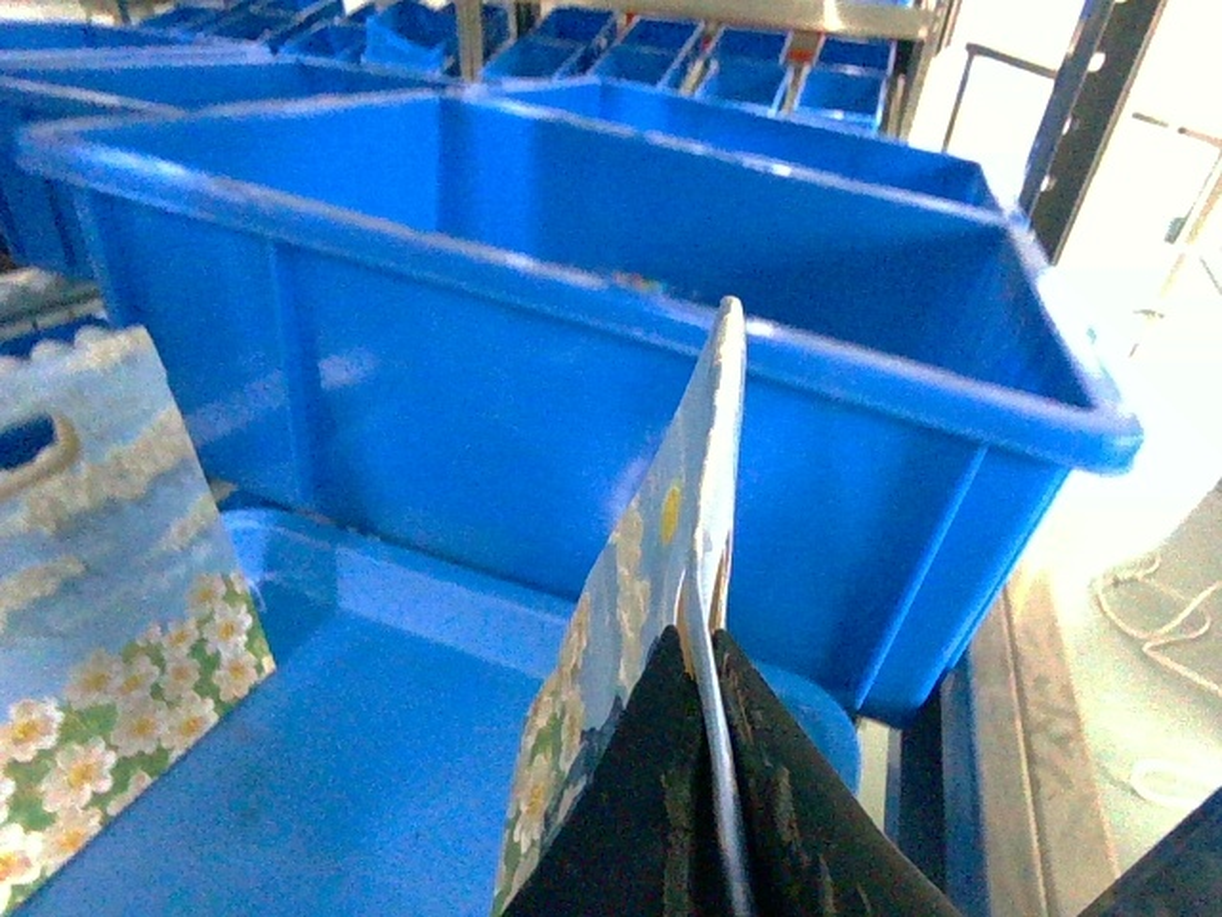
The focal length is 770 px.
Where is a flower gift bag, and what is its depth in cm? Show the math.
Position in the image: (134, 640)
Opposite edges: (136, 329), (136, 795)
Size in the image = 795 - 329 = 466 px
Actual size ~ 17.0 cm
Depth = focal length * actual size / size in the image = 770 * 17.0 / 466 = 28.1 cm
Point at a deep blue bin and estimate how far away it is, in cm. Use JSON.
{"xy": [443, 371], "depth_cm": 31.6}
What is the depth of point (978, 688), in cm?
33.6
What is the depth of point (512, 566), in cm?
36.0
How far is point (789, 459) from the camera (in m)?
0.285
